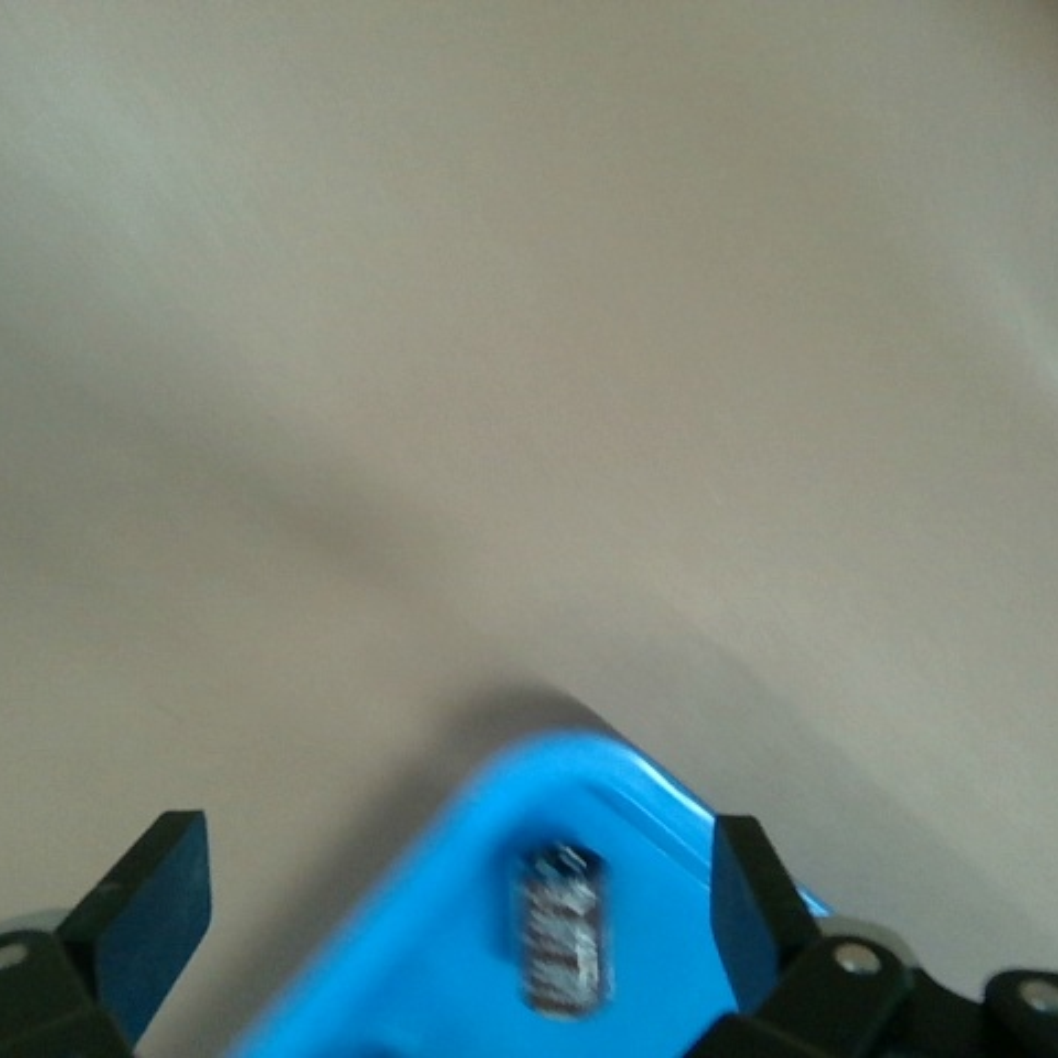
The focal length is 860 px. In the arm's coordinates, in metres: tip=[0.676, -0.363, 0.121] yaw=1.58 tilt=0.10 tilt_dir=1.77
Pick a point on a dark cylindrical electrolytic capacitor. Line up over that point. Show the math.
Dark cylindrical electrolytic capacitor: at (563, 876)
Where the gripper would land: (446, 699)
Offset right in the picture ≈ 0.036 m
Offset up in the picture ≈ -0.055 m
Picture right, in the arm's axes = (cos(yaw), sin(yaw)) = (cos(1.58), sin(1.58)) = (-0.009, 1.000)
Picture up, in the arm's axes = (-sin(yaw), cos(yaw)) = (-1.000, -0.009)
Move = offset right × picture right + offset up × picture up = 0.036 × (-0.009, 1.000) + (-0.055) × (-1.000, -0.009) = (0.055, 0.036) m
Goal = tip + move = (0.676, -0.363) + (0.055, 0.036) = (0.731, -0.327) m
Length of the move = √(0.055² + 0.036²) = 0.066 m
Lined up already (within 0.02 m)? 0.066 ≥ 0.02, so no
